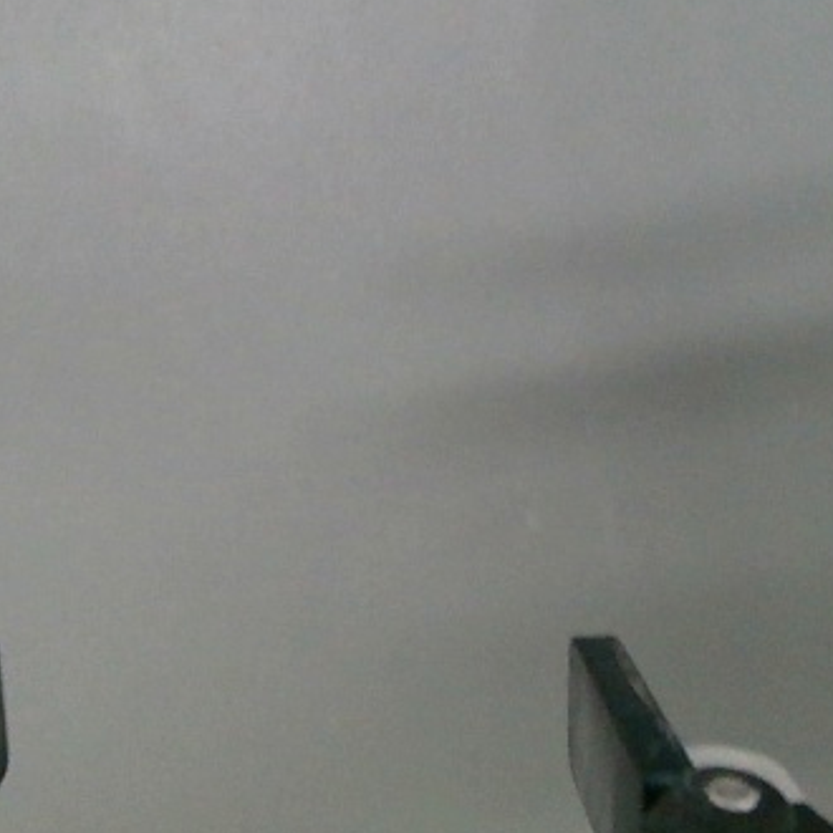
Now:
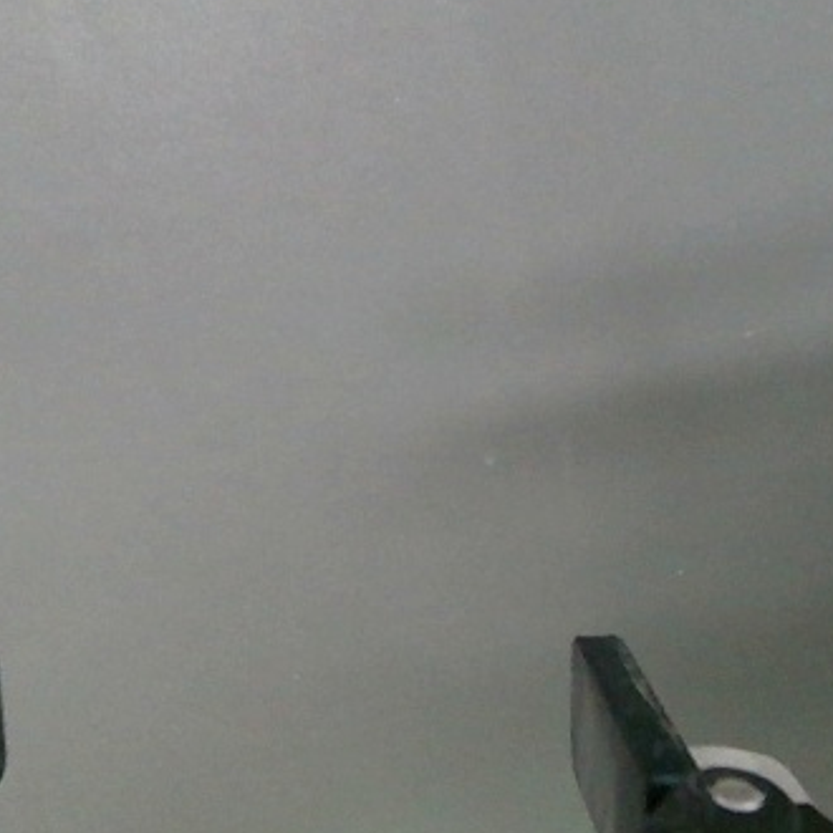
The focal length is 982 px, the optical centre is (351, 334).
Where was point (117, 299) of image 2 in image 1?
[167, 358]
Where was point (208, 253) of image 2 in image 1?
[260, 317]
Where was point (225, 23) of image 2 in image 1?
[287, 91]
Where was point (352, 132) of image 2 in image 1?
[409, 203]
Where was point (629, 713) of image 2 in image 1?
on the gripper
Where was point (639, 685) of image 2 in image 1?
on the gripper
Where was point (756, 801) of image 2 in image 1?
on the gripper
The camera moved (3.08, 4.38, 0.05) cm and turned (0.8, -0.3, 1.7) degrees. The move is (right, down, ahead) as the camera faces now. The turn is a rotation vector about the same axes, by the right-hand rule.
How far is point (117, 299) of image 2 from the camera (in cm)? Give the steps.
Same point in image 1: (167, 358)
Lens distortion: small
With the camera's turn undone = (167, 358) rotated by (-0.8, 0.3, -1.7) degrees = (173, 377)
Disparity in y = 377 - 299 = 78 px
Pixels from centre = 377 - 334 = 43 px
Depth = (focal length * move down - pixels from centre * move ahead) / disparity = (982 * 4.38 - 43 * 0.05) / 78 = (4301.16 - 2.15) / 78 = 4299.01 / 78 = 55.1 cm
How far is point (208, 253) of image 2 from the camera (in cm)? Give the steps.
Same point in image 1: (260, 317)
Lens distortion: small
With the camera's turn undone = (260, 317) rotated by (-0.8, 0.3, -1.7) degrees = (265, 333)
Disparity in y = 333 - 253 = 80 px
Pixels from centre = 333 - 334 = -1 px
Depth = (focal length * move down - pixels from centre * move ahead) / disparity = (982 * 4.38 - (-1) * 0.05) / 80 = (4301.16 - (-0.05)) / 80 = 4301.21 / 80 = 53.8 cm
